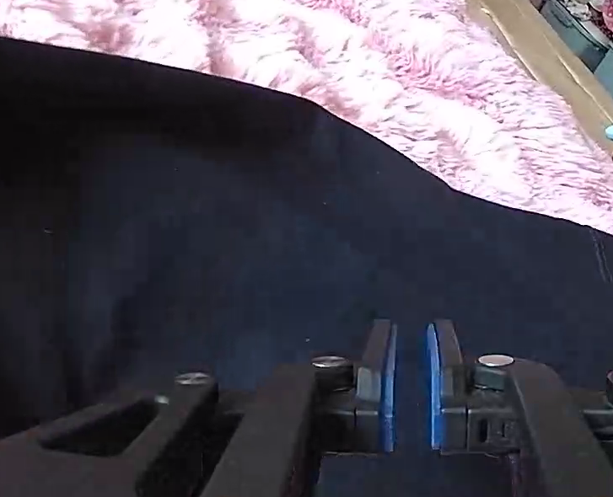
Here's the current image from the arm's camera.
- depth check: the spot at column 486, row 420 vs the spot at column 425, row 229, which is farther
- the spot at column 425, row 229
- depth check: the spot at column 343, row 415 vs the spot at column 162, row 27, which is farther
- the spot at column 162, row 27
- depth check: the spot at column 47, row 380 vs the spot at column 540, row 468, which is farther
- the spot at column 47, row 380
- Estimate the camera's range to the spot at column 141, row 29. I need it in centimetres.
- ~28.7cm
